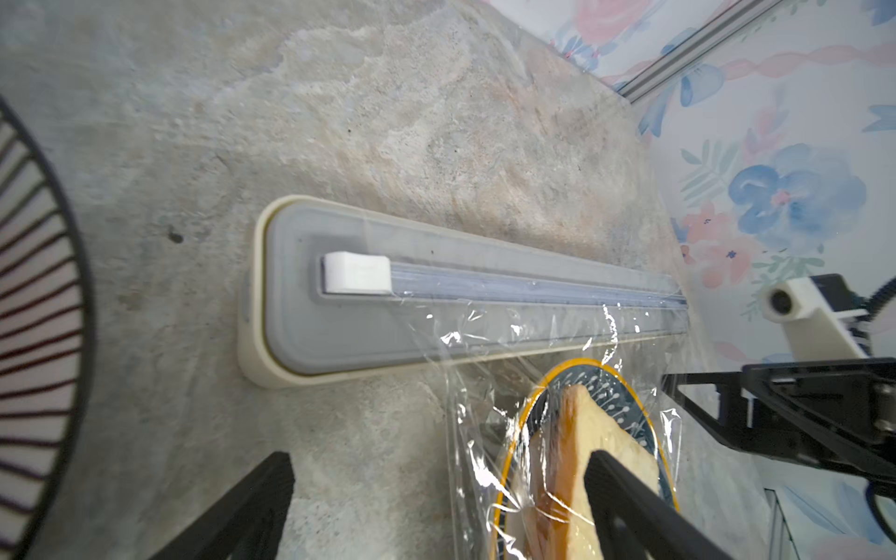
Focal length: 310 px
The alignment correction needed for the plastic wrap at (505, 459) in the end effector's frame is 32 mm right and 58 mm down.
